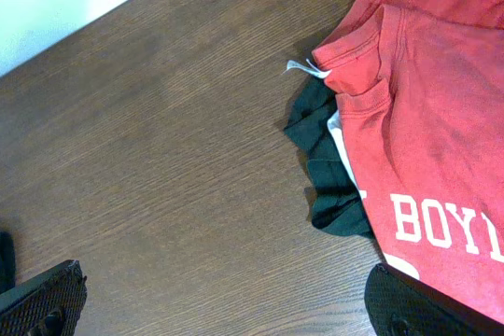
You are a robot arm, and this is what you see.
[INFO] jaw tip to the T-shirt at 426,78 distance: 27.5 cm
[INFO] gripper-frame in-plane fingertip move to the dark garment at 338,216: right by 10.6 cm, down by 9.0 cm
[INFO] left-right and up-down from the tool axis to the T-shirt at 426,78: right by 17.8 cm, up by 3.2 cm
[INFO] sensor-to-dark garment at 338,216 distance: 28.7 cm
